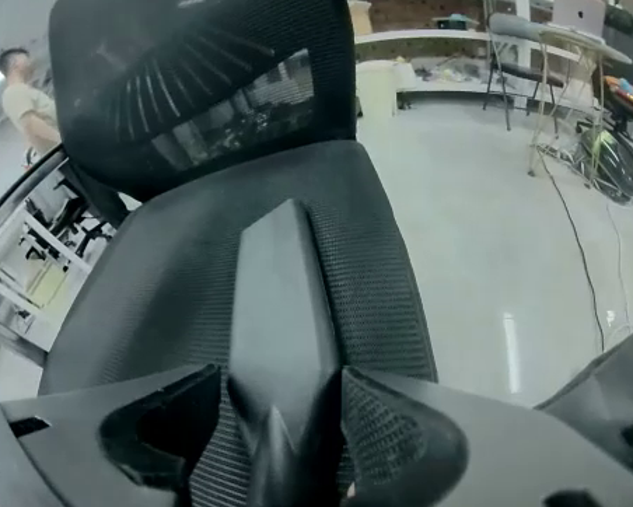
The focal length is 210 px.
Taking depth into account, the spot at (397, 264) and the spot at (328, 116) are 20.9 cm apart.
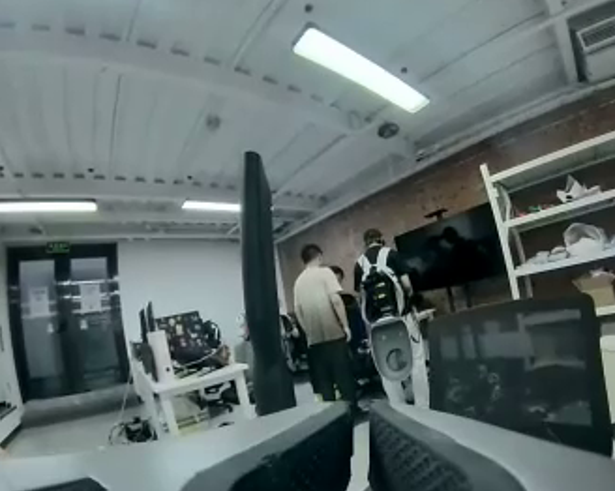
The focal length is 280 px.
Taking depth into account, the spot at (422, 42) and the spot at (332, 385) are 303.4 cm apart.
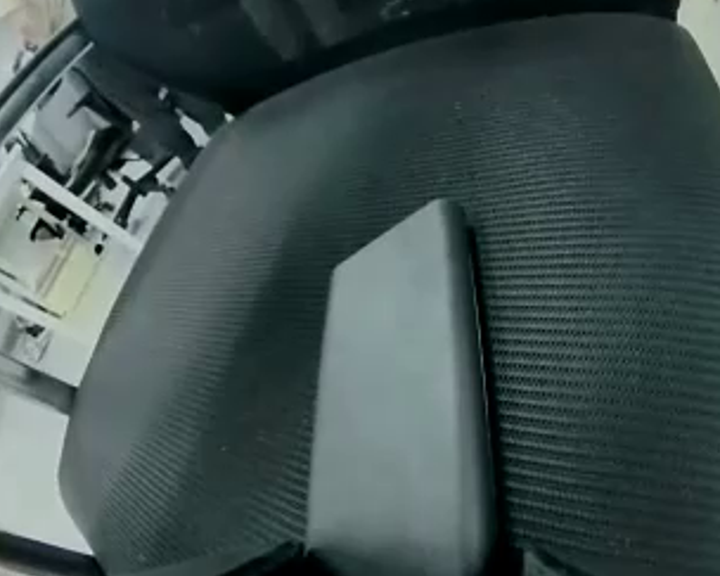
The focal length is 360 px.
Taking depth into account, the spot at (98, 544) and the spot at (107, 276) are 238.4 cm apart.
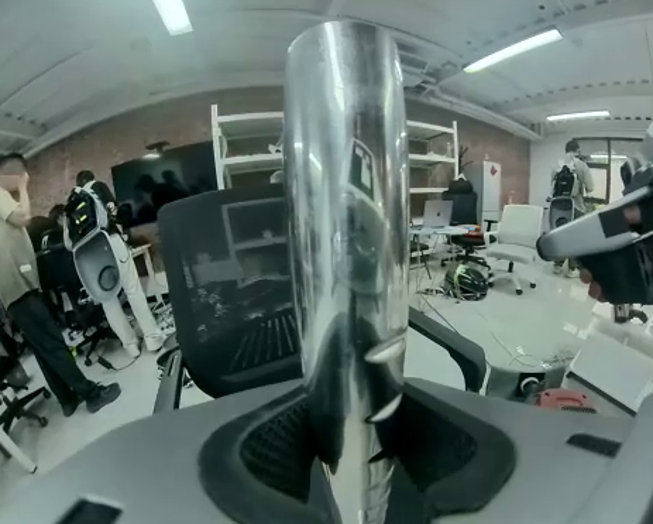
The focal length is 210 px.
Taking depth into account, the spot at (454, 157) and the spot at (470, 202) are 75.6 cm apart.
